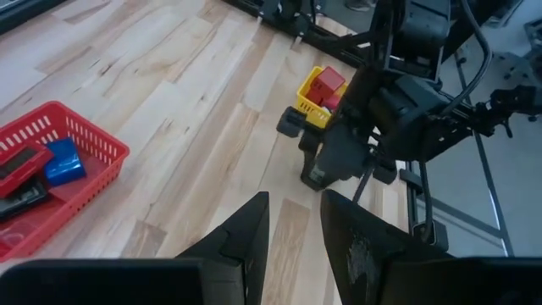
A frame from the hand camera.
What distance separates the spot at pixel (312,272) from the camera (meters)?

0.379m

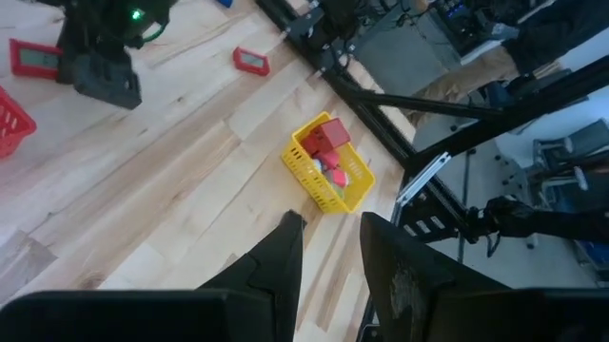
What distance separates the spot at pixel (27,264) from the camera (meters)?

0.268m

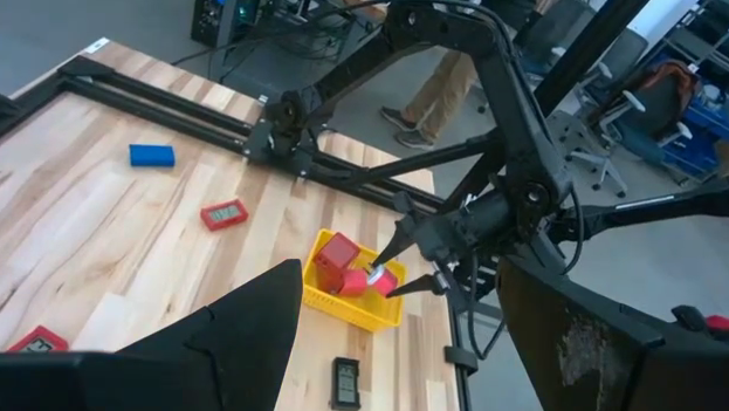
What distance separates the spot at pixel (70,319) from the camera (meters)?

0.425m

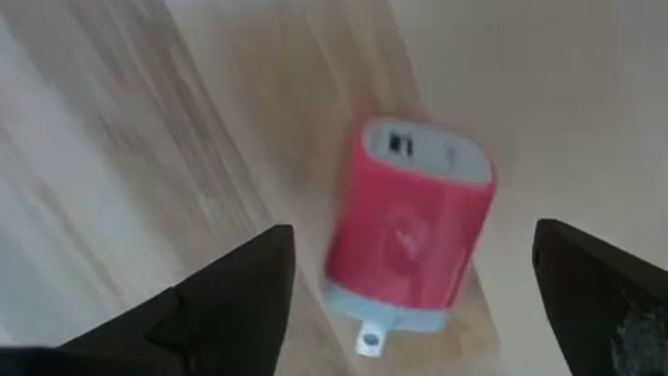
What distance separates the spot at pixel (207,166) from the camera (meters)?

0.126m

